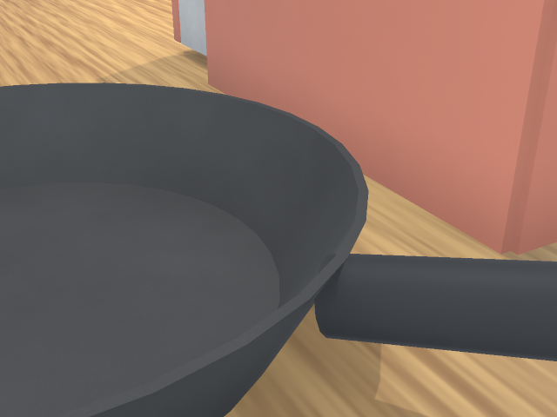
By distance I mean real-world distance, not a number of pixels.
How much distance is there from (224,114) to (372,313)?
0.521 ft

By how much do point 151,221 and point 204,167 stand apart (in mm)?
37

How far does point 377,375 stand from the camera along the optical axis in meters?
0.187

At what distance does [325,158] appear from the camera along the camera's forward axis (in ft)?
0.768

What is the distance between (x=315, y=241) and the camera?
0.210 metres

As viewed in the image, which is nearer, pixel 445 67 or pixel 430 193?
pixel 445 67

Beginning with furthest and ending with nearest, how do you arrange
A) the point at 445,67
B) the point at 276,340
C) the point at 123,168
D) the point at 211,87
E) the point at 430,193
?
1. the point at 211,87
2. the point at 123,168
3. the point at 430,193
4. the point at 445,67
5. the point at 276,340

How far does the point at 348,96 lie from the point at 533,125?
0.110 meters

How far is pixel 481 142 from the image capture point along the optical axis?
24.7 cm

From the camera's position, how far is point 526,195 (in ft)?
0.788

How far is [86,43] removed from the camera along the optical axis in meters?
0.623

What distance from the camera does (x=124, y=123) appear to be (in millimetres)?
305

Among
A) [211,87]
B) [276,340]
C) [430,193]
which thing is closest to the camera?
[276,340]

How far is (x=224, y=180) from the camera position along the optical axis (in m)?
0.281

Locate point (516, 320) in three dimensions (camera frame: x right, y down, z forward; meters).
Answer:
(0.050, 0.023, 0.135)

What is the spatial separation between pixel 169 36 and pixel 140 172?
0.385 meters

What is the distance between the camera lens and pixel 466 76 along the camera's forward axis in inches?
9.74

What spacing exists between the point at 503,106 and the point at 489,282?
4.50 inches

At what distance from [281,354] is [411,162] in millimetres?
127

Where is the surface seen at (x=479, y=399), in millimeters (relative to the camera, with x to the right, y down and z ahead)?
(55, 53, 178)

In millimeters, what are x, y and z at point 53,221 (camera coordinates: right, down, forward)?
(-93, 6, 267)

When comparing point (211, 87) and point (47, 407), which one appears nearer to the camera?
point (47, 407)
